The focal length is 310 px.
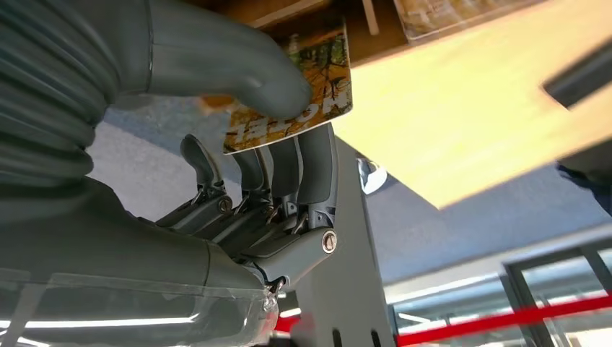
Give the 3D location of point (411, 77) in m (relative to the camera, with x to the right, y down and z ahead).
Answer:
(0.104, -0.097, 0.301)

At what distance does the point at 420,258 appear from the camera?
2.971 meters

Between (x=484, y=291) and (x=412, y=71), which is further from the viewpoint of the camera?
(x=484, y=291)

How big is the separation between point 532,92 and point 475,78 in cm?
7.9

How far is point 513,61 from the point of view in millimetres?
296

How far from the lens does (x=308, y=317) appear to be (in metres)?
0.674

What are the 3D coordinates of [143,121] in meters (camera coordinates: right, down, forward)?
(-0.670, -0.234, 1.281)

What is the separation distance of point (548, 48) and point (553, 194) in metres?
2.394

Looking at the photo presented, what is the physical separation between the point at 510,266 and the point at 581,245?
627mm

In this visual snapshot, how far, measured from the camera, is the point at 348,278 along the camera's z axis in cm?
77.8

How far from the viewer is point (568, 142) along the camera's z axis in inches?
16.34

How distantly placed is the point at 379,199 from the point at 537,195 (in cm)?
113.3

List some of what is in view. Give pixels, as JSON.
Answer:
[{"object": "card", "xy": [318, 80]}]

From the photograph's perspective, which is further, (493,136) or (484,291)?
(484,291)

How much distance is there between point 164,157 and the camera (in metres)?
1.480

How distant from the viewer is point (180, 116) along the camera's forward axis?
1.272m

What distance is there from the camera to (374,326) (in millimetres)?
697

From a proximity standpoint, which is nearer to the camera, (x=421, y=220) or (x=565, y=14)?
(x=565, y=14)
